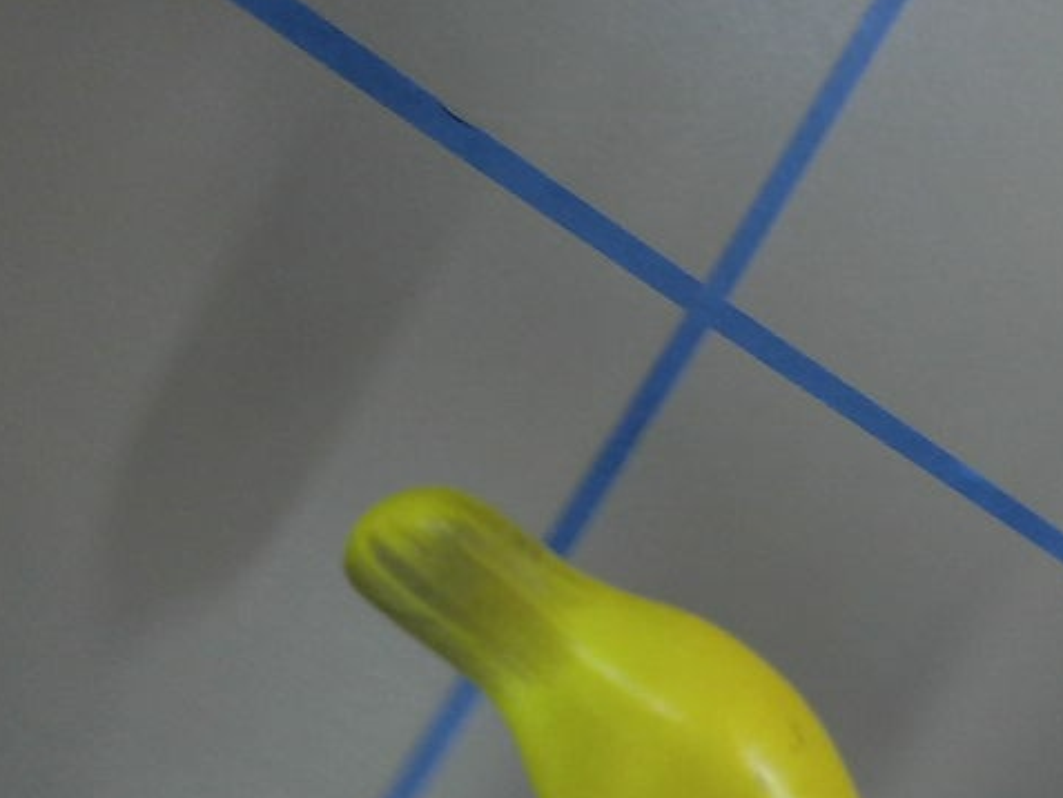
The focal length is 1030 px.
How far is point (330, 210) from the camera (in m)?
0.285
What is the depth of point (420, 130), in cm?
28.8
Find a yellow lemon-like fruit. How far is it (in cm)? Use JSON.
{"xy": [687, 772], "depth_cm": 11.8}
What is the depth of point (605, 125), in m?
0.306
